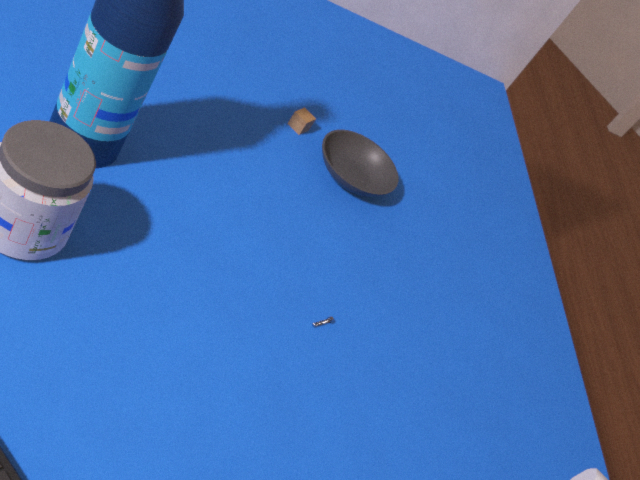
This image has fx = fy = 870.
Q1. Okay, the jar at <41, 187> versus the cube at <301, 121>: which one's closer to the camera? Use a full sentence.
A1. Comparing the jar at <41, 187> and the cube at <301, 121>, the smaller distance from the camera belongs to the jar.

Q2. Estimate how far from the lens the bowl at <358, 163> is. (Unit: centimeters) Use a full sentence.
A2. Seen from the camera, the bowl at <358, 163> lies at a depth of 110.3 centimeters.

Q3. How far back from the lens is pixel <144, 75>, in centimeters? Tell me briefly.
A3. Measured from the camera, pixel <144, 75> is 80.5 centimeters away.

Q4. When you look at this picture and think about how far things are from the camera, which would you say is nearer, pixel <89, 51> or pixel <383, 241>? Use a full sentence.
A4. Weighing pixel <89, 51> against pixel <383, 241> for camera distance, the nearer is pixel <89, 51>.

